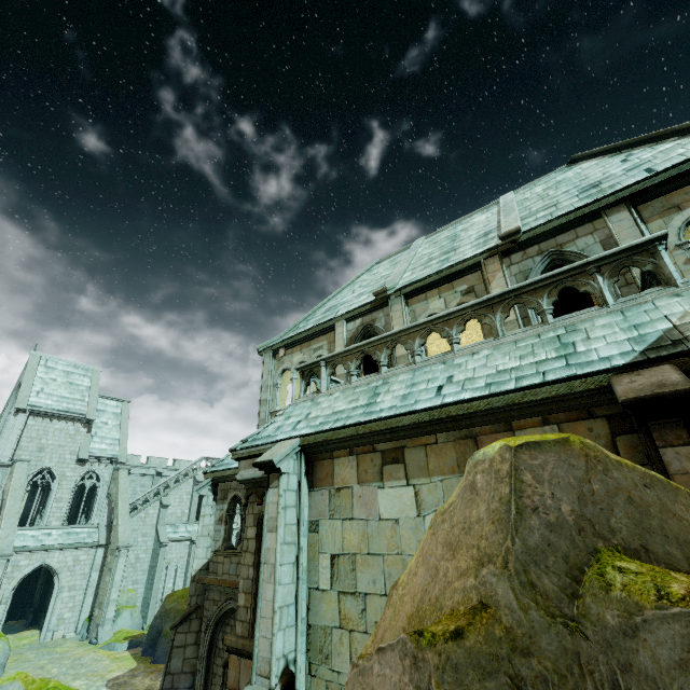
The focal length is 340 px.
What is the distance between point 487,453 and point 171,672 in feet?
45.1

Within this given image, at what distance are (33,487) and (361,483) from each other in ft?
140

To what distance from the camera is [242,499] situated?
12.6 m

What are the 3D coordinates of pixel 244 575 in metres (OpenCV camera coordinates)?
(-2.47, 5.63, 8.44)

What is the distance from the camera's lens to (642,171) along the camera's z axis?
377 inches

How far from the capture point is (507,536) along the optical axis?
10.1ft

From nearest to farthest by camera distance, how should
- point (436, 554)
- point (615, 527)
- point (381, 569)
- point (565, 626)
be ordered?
point (565, 626) < point (615, 527) < point (436, 554) < point (381, 569)

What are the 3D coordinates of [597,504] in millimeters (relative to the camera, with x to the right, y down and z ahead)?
(2283, 1436, 3115)

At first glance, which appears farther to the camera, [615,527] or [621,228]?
[621,228]

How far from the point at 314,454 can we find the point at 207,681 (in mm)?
9385

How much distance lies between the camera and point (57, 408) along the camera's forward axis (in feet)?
94.7

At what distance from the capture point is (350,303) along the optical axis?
15.4m

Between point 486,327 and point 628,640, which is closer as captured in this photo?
point 628,640

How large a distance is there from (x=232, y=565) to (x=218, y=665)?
286 centimetres

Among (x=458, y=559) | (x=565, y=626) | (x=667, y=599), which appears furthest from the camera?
(x=458, y=559)

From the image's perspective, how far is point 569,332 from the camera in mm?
6293

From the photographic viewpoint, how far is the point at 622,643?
7.52 feet

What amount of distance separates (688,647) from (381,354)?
749 centimetres

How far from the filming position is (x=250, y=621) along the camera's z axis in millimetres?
7840

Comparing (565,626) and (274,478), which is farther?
(274,478)

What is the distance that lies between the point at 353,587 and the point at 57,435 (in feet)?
108

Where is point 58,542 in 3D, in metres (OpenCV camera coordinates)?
(-21.68, 14.98, 26.12)

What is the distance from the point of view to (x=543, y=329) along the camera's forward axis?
22.3ft
